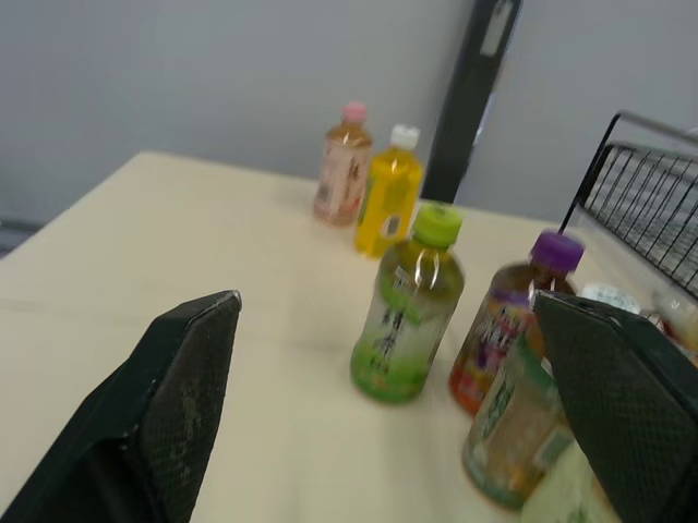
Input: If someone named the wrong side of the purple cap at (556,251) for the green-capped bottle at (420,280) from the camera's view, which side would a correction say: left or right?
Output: Left
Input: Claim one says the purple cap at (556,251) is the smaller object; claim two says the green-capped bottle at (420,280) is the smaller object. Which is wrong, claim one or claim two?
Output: Claim two
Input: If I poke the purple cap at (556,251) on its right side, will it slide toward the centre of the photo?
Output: Yes
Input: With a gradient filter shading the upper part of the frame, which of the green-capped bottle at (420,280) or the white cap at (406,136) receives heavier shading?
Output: The white cap
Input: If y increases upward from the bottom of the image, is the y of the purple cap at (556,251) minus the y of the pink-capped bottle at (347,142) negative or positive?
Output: Negative
